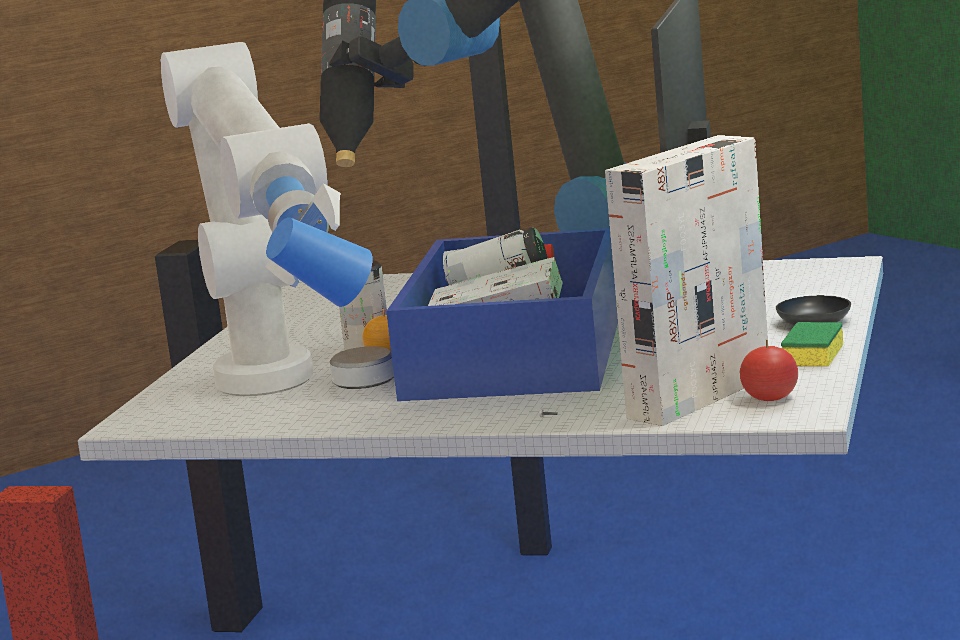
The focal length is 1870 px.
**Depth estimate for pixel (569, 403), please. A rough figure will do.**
Around 2.3 metres.

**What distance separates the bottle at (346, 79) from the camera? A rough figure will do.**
Around 3.0 metres.

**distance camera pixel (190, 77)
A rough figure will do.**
Around 2.5 metres.

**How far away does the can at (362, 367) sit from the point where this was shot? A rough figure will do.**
Around 2.4 metres.

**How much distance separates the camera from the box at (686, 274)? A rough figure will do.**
Around 2.2 metres.

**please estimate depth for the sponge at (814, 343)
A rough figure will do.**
Around 2.3 metres.

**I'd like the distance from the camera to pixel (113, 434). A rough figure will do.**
Around 2.4 metres.

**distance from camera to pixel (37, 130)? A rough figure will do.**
Around 4.9 metres.

